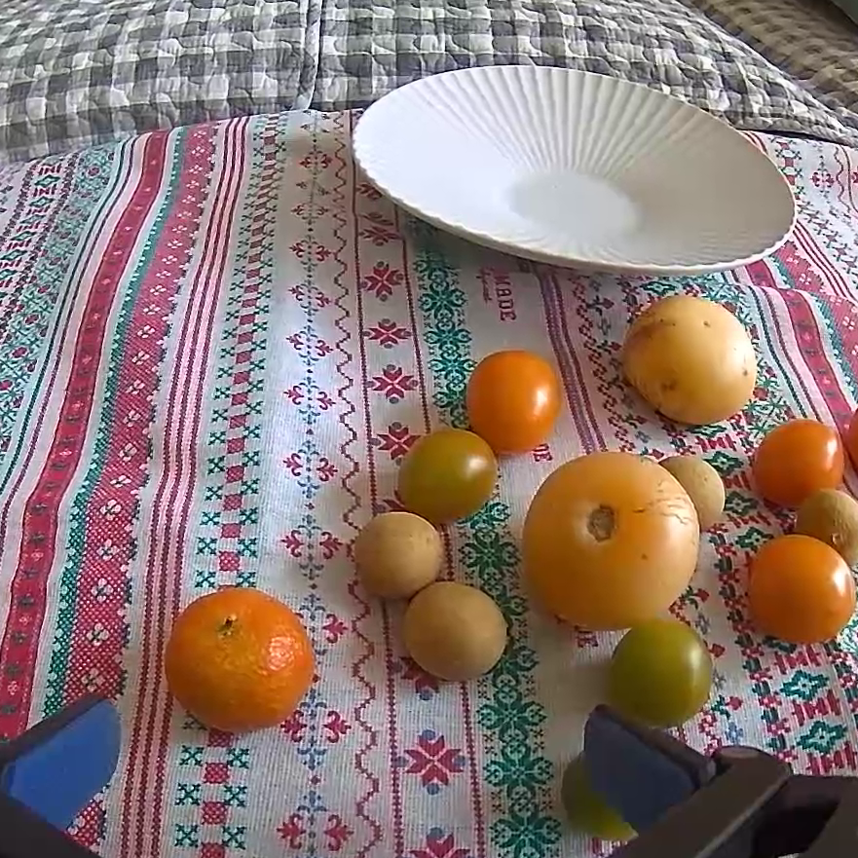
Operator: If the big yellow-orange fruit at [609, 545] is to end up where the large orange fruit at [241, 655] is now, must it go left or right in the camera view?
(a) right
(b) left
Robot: b
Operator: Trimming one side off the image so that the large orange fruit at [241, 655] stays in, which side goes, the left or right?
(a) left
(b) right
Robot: b
